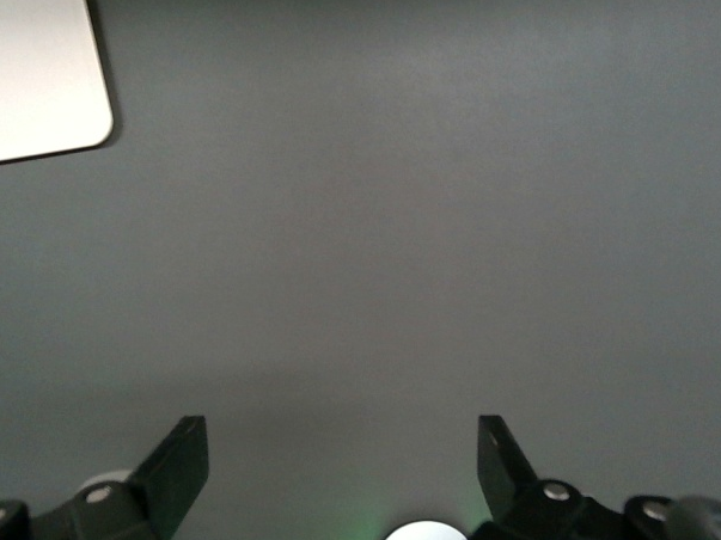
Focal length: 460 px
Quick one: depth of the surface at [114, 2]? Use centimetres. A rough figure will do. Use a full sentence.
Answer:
The surface at [114, 2] is at a depth of 57 cm.
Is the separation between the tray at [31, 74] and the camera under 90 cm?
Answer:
Yes
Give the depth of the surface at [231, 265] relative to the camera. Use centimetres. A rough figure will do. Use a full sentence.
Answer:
The depth of the surface at [231, 265] is 62 cm.
